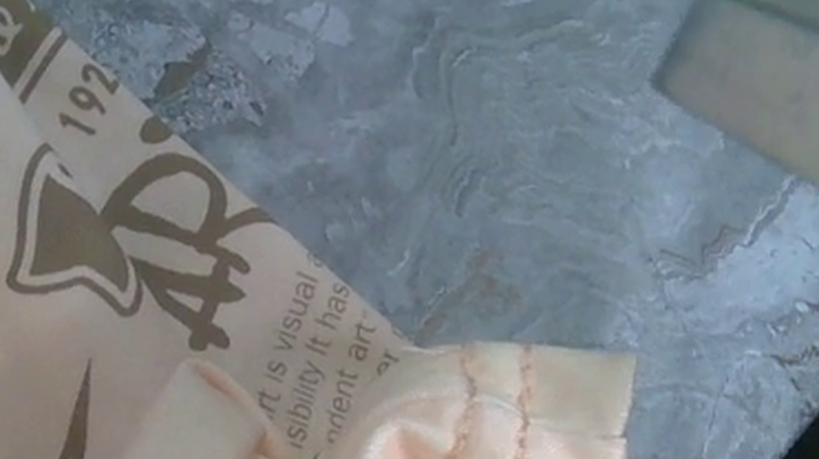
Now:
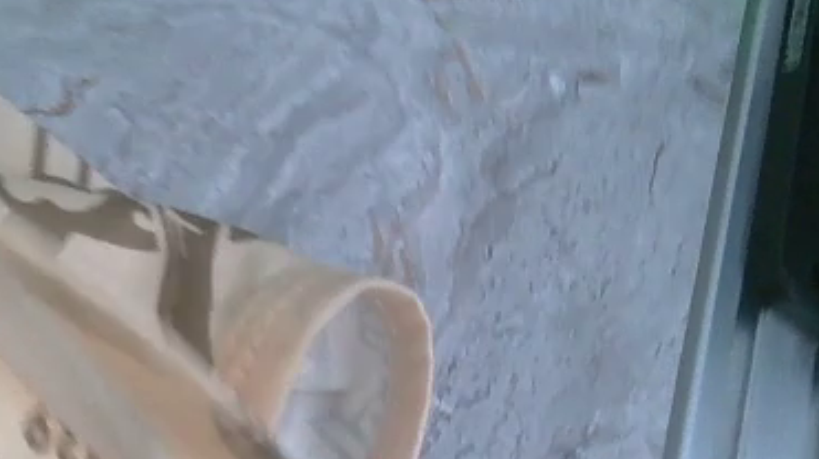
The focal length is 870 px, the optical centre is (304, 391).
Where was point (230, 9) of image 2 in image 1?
[676, 389]
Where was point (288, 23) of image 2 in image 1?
[710, 397]
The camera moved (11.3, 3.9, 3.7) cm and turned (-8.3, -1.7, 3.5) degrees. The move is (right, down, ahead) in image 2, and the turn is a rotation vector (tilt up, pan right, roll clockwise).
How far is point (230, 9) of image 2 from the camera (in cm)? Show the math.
Match in image 1: (676, 389)
Lens distortion: small
Corrected for the turn = (676, 389) rotated by (8.3, 1.7, -3.5) degrees = (707, 237)
Parallax in x = 707 - 230 = 477 px
Pixels from centre = 707 - 304 = 403 px
Depth = (focal length · move right - pixels from centre · move ahead) / parallax = (870 · 11.3 - 403 · 3.7) / 477 = (9831 - 1491.1) / 477 = 8339.9 / 477 = 17.5 cm
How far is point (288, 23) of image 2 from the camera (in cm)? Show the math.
Match in image 1: (710, 397)
Lens distortion: small
Corrected for the turn = (710, 397) rotated by (8.3, 1.7, -3.5) degrees = (743, 243)
Parallax in x = 743 - 288 = 455 px
Pixels from centre = 743 - 304 = 439 px
Depth = (focal length · move right - pixels from centre · move ahead) / parallax = (870 · 11.3 - 439 · 3.7) / 455 = (9831 - 1624.3) / 455 = 8206.7 / 455 = 18.0 cm
